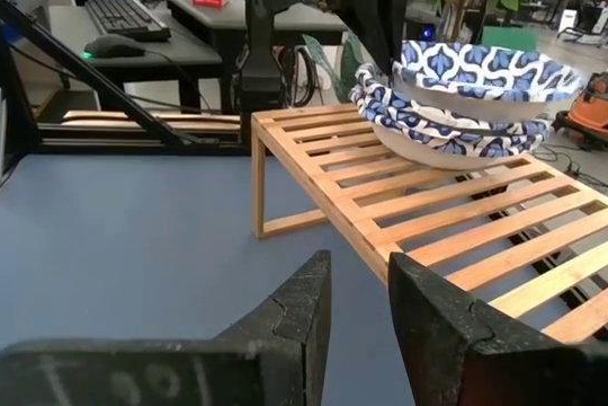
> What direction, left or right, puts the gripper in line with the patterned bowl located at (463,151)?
Right, I think.
